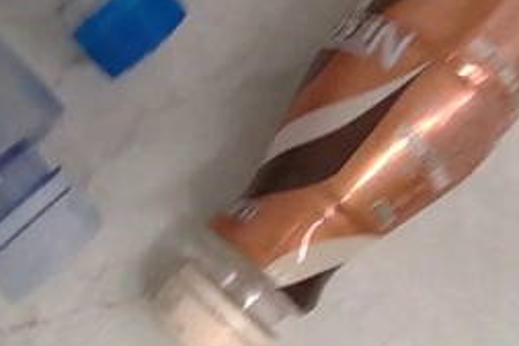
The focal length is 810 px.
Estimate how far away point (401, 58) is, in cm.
21.4
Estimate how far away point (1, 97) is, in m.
0.195
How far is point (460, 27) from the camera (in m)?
0.214
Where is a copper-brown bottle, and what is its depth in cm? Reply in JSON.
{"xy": [435, 113], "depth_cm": 21.0}
